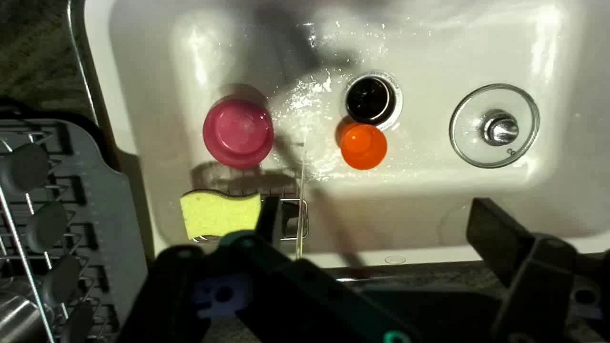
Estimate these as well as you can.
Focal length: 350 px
To put the dish rack at [83, 185] where the yellow sponge at [219, 215] is, should it go right or left in the photo?
Answer: right
Which way, up or down in the image, would the dish rack at [83, 185] have to slide to end up at the pink bowl at [238, 126]?
Answer: up
Seen from the wrist camera, is moving the dish rack at [83, 185] toward the pink bowl at [238, 126] a move to the right or to the left?
Answer: right
Is the pink bowl at [238, 126] less than 20 cm in width?
Answer: Yes
The pink bowl at [238, 126] is fixed in place. Closer to the camera or farther from it: which way does the dish rack at [83, 185] have to go to reach it?
Answer: farther
Is the pink bowl at [238, 126] located up or down from the yellow sponge at [219, 215], as seen in the picture?
Answer: up
